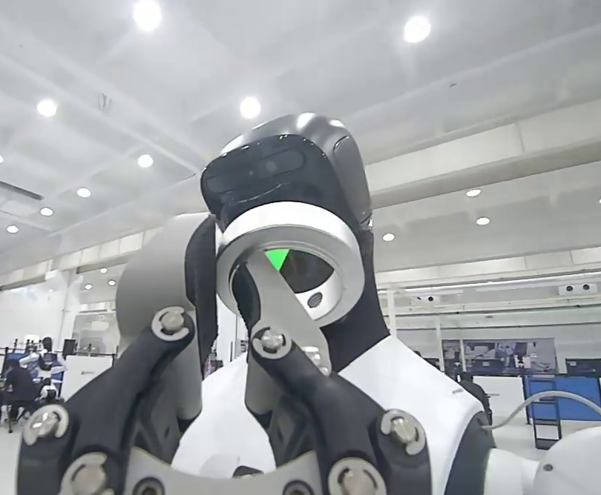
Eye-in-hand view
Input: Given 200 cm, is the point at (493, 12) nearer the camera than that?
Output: No.
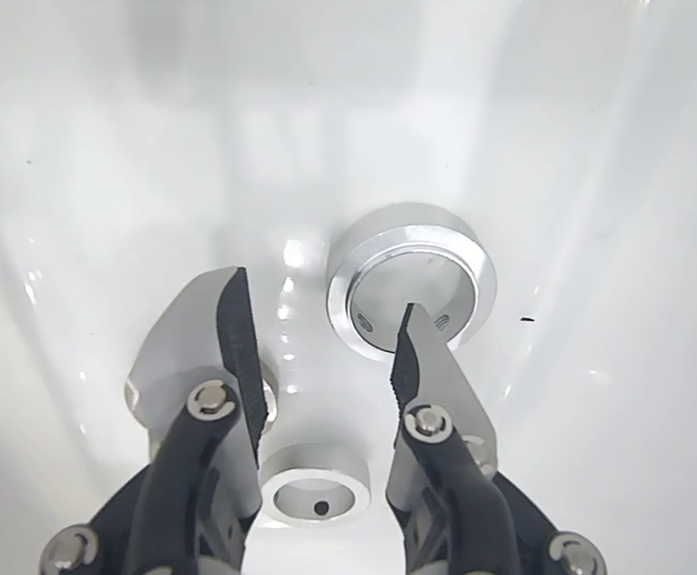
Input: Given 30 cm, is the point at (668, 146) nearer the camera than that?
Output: Yes.
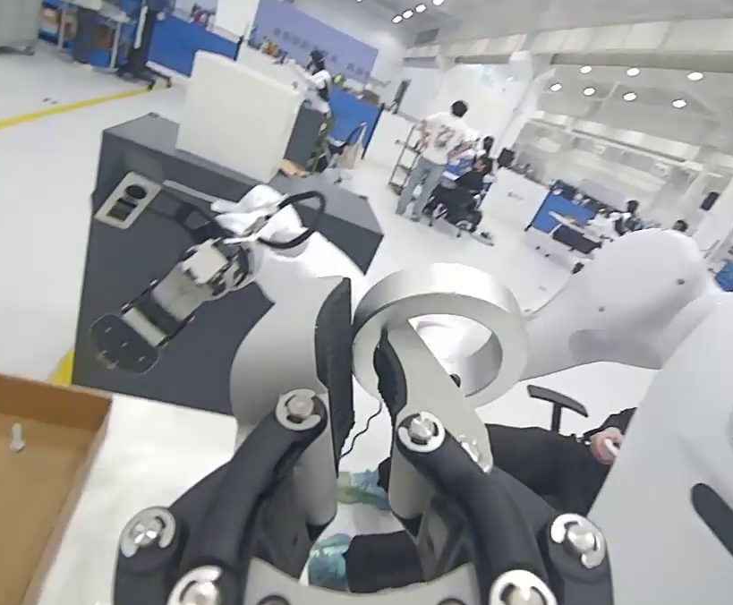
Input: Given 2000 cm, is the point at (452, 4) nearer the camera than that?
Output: Yes.
